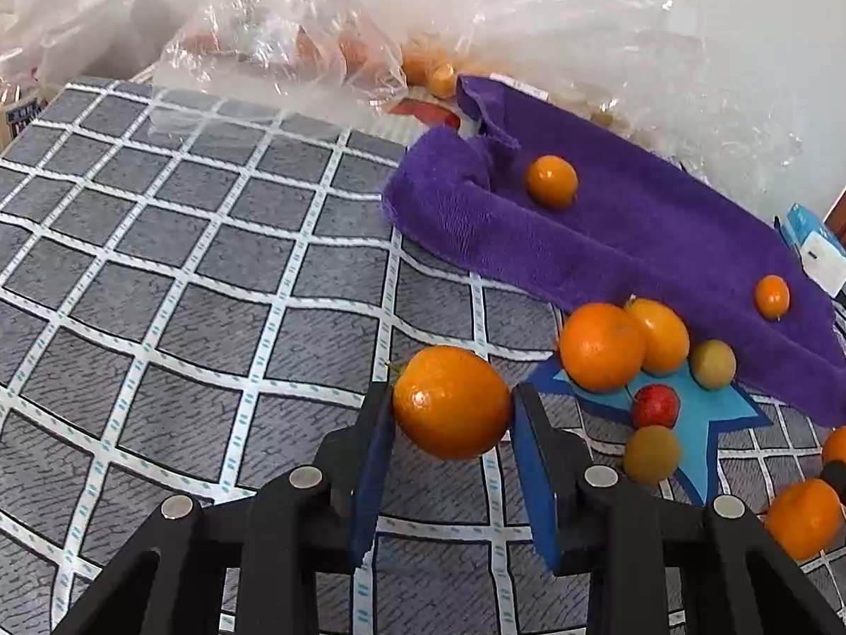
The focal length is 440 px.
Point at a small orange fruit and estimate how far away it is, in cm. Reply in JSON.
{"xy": [448, 398], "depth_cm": 10.4}
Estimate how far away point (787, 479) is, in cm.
17.4
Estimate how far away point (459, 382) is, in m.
0.107
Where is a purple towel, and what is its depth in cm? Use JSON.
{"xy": [644, 229], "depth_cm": 30.6}
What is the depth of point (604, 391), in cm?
17.3
